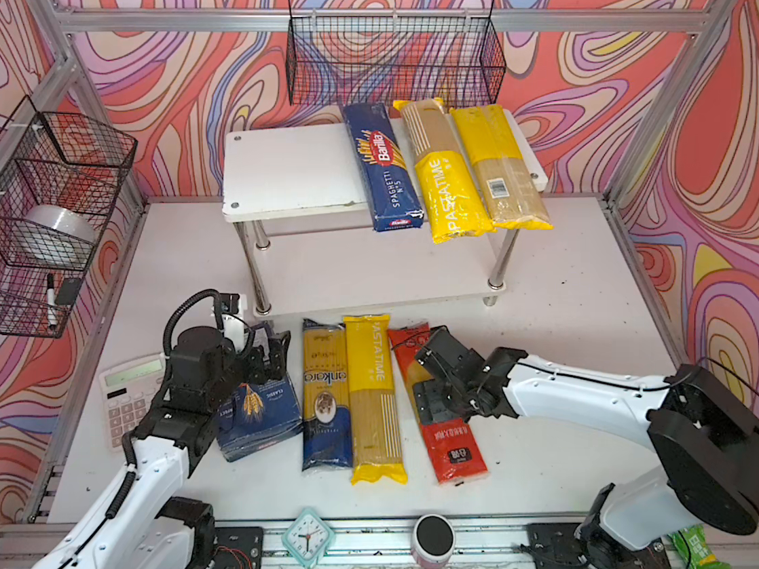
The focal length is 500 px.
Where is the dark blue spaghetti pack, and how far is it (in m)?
(394, 195), 0.699 m
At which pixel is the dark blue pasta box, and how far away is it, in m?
(252, 417), 0.818 m
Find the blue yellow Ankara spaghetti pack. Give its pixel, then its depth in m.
(327, 414), 0.868 m
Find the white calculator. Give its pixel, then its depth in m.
(128, 388), 0.889 m
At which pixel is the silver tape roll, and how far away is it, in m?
(83, 228), 0.748 m
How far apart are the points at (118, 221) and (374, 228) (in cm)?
76.6
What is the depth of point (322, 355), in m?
0.94
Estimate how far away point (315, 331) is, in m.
0.98
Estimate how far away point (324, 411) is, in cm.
86.8
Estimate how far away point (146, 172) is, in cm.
120.4
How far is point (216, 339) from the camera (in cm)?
65.3
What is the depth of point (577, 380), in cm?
55.0
